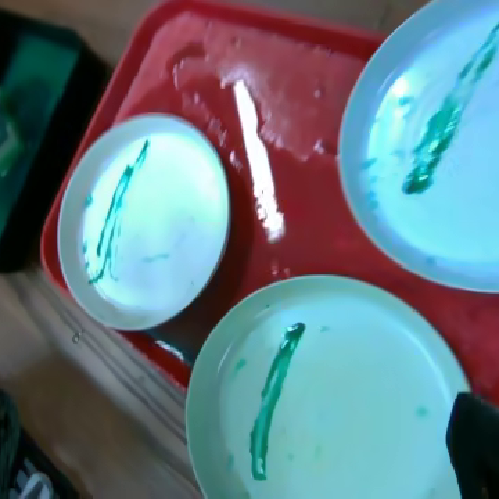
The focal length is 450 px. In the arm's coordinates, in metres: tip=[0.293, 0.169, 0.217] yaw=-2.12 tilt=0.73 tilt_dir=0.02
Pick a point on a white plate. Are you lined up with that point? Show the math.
White plate: pixel (373, 381)
Going straight down, the gripper lands at: (383, 355)
Error right in the picture ≈ -0.007 m
Error up in the picture ≈ -0.017 m
Picture right, in the arm's axes = (cos(yaw), sin(yaw)) = (cos(-2.12), sin(-2.12)) = (-0.522, -0.853)
Picture up, in the arm's axes = (-sin(yaw), cos(yaw)) = (0.853, -0.522)
Move = error right · picture right + error up · picture up = -0.007 · (-0.522, -0.853) + (-0.017) · (0.853, -0.522) = (-0.011, 0.015) m
Target = tip + move = (0.293, 0.169) + (-0.011, 0.015) = (0.282, 0.184) m
Length of the move = √((-0.011)² + 0.015²) = 0.019 m
Lined up (within 0.02 m)? 0.019 < 0.02, so yes
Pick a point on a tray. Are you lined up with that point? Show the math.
Tray: pixel (207, 46)
Going straight down, the gripper lands at: (383, 355)
Error right in the picture ≈ -0.136 m
Error up in the picture ≈ 0.262 m
Picture right, in the arm's axes = (cos(yaw), sin(yaw)) = (cos(-2.12), sin(-2.12)) = (-0.522, -0.853)
Picture up, in the arm's axes = (-sin(yaw), cos(yaw)) = (0.853, -0.522)
Move = error right · picture right + error up · picture up = -0.136 · (-0.522, -0.853) + 0.262 · (0.853, -0.522) = (0.294, -0.021) m
Target = tip + move = (0.293, 0.169) + (0.294, -0.021) = (0.587, 0.148) m
Length of the move = √(0.294² + (-0.021)²) = 0.295 m
Lined up (within 0.02 m)? 0.295 ≥ 0.02, so no
